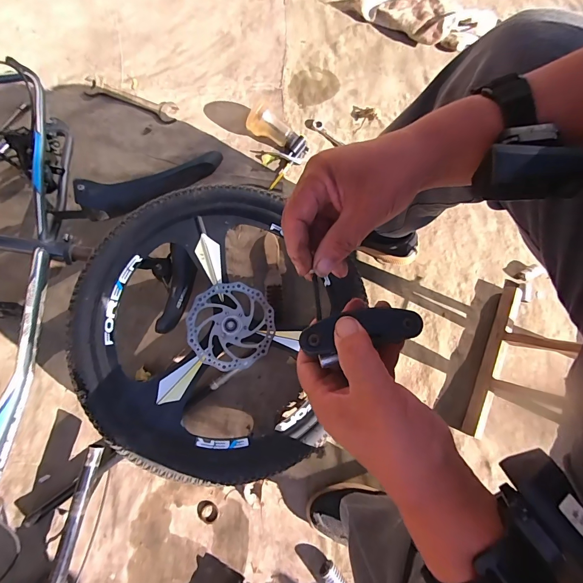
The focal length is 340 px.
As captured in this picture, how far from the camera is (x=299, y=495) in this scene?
2.197 ft

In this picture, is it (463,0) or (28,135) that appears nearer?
(28,135)

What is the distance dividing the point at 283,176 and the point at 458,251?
44.3cm

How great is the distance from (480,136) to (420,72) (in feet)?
2.635

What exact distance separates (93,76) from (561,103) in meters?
1.069

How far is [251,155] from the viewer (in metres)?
0.842

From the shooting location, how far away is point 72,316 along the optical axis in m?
0.556

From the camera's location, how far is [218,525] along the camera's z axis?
65.6 centimetres

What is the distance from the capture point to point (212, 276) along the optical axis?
2.059 ft

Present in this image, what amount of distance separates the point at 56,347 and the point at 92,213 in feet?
1.016

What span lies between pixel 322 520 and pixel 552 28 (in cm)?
74.4

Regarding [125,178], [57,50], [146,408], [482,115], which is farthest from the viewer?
[57,50]

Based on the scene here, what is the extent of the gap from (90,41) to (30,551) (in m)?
1.211

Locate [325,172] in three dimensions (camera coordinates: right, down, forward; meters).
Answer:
(0.025, -0.087, 0.246)

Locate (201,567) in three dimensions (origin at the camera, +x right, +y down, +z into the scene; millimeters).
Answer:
(-172, 524, 639)

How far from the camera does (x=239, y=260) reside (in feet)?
2.545

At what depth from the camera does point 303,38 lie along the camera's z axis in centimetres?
92.4

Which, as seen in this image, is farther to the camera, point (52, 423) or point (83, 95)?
point (83, 95)

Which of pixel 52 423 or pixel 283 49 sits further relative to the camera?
pixel 283 49

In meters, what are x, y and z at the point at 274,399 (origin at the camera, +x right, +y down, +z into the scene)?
(-0.036, 0.229, 0.710)

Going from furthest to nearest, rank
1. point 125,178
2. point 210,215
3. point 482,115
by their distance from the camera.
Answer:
point 125,178 → point 210,215 → point 482,115

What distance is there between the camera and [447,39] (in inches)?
33.88

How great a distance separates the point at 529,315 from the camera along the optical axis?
2.361 ft
